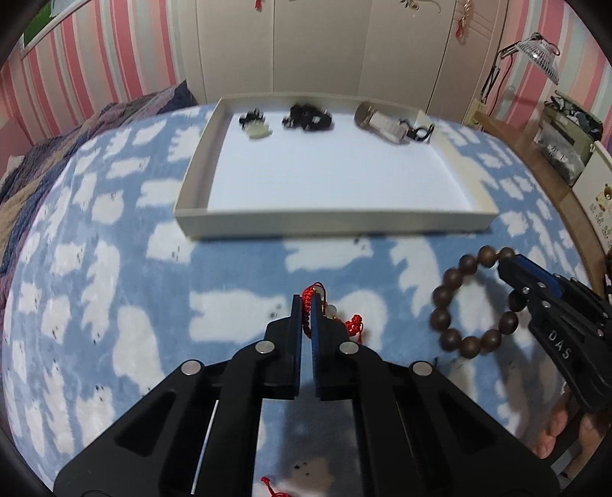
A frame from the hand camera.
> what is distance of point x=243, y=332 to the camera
15.4 cm
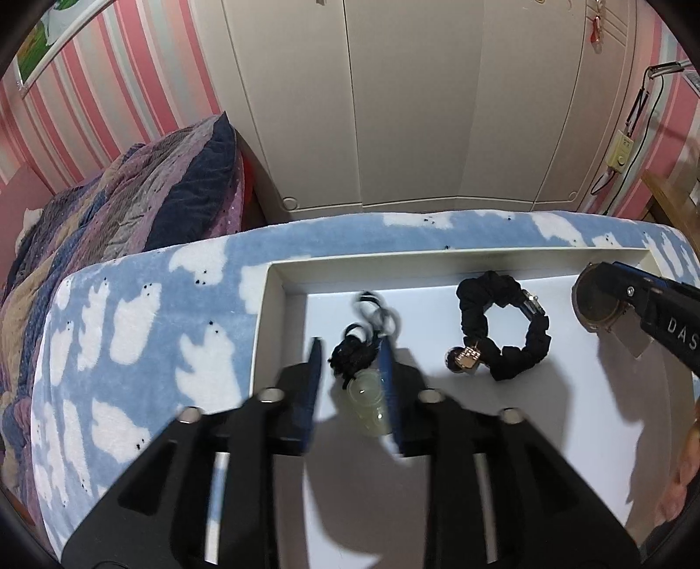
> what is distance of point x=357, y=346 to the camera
13.0 cm
